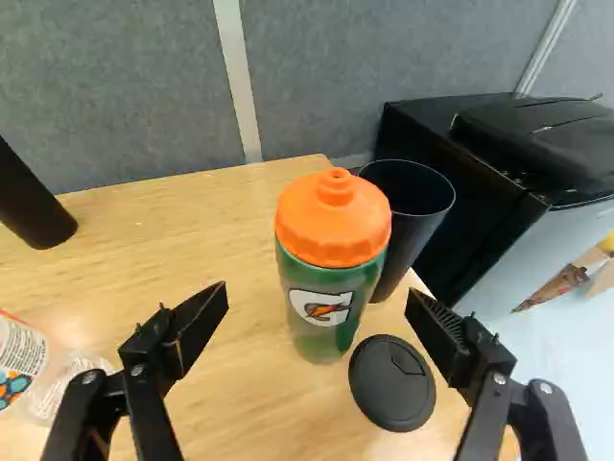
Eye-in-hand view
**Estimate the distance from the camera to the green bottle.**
179 mm

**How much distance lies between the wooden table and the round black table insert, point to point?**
157 mm

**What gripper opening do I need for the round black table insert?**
89 mm

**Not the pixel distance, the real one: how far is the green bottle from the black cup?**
168 mm

